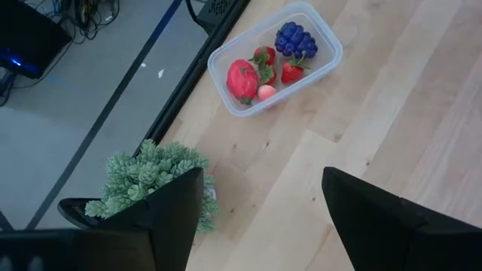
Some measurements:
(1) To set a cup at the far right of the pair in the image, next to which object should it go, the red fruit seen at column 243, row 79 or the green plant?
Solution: the red fruit
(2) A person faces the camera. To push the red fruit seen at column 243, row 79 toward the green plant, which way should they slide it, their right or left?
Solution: right
